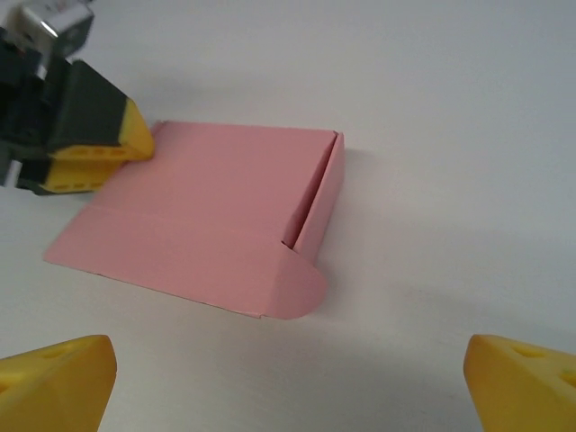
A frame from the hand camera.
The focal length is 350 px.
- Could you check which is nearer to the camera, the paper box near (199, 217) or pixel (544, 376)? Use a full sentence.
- When the paper box near (199, 217) and pixel (544, 376) are compared by distance to the camera, the closer is pixel (544, 376).
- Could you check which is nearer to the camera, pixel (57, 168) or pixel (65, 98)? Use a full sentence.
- When pixel (57, 168) and pixel (65, 98) are compared by distance to the camera, the closer is pixel (65, 98).
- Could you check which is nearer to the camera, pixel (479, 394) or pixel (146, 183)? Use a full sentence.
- When pixel (479, 394) and pixel (146, 183) are compared by distance to the camera, the closer is pixel (479, 394).
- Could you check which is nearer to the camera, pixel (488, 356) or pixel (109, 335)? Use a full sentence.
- When pixel (488, 356) and pixel (109, 335) are compared by distance to the camera, the closer is pixel (488, 356).
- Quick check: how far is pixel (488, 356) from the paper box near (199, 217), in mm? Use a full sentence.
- Pixel (488, 356) and the paper box near (199, 217) are 158 mm apart.
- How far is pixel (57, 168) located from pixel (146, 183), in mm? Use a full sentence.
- Between pixel (57, 168) and pixel (146, 183), the distance is 63 mm.
